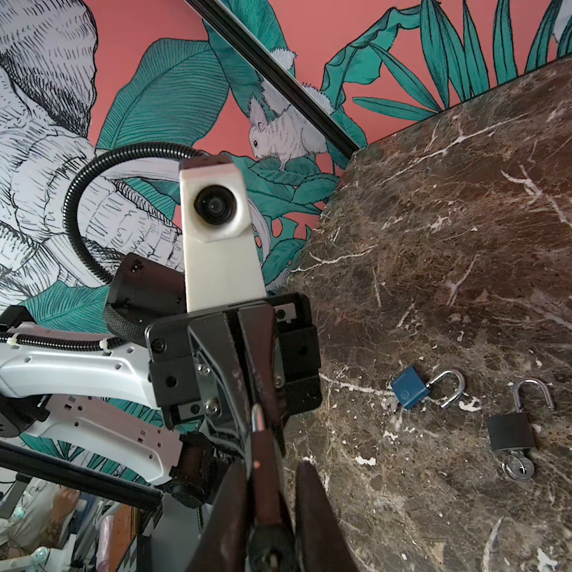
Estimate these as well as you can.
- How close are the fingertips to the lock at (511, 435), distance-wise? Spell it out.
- Twenty-eight centimetres.
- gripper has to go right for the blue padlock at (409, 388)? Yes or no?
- Yes.
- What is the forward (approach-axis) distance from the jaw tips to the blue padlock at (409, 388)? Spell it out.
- Twenty-two centimetres.
